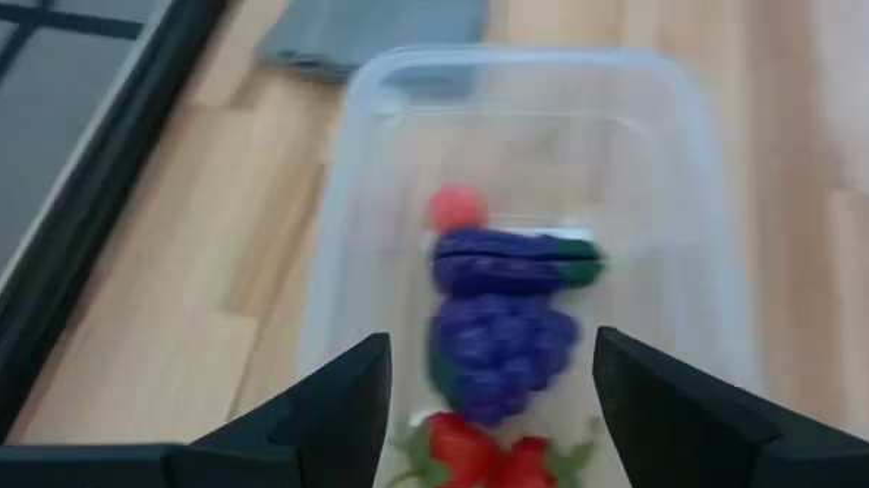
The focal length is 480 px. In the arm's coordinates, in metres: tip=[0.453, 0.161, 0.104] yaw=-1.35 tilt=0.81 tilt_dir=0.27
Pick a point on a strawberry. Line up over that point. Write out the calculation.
Strawberry: pixel (452, 453)
Going straight down, the gripper lands at: (485, 399)
Offset right in the image ≈ -0.012 m
Offset up in the image ≈ -0.016 m
Image right, in the arm's axes = (cos(yaw), sin(yaw)) = (cos(-1.35), sin(-1.35)) = (0.219, -0.976)
Image up, in the arm's axes = (-sin(yaw), cos(yaw)) = (0.976, 0.219)
Move = offset right · image right + offset up · image up = -0.012 · (0.219, -0.976) + (-0.016) · (0.976, 0.219) = (-0.018, 0.008) m
New position = tip + move = (0.453, 0.161) + (-0.018, 0.008) = (0.435, 0.169) m
Length of the move = √((-0.018)² + 0.008²) = 0.01970 m
Lined up already (within 0.02 m)? 0.01970 < 0.02, so yes
